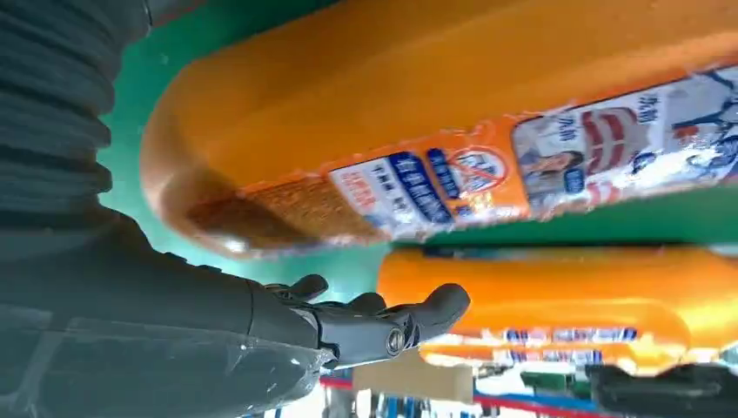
### Report the depth value at point <561, 232>. Give it in inches. Reply in plain English.
About 11 inches from the camera.

### From point <617, 275>, how far is point <643, 314>? Give it in inches. Reply in plain English.
~1 inch

### depth from camera for point <338, 268>
Give it in inches. Reply in plain English.
Roughly 16 inches from the viewpoint.

### Distance from camera to point <708, 295>: does it exceed 20 inches?
No.

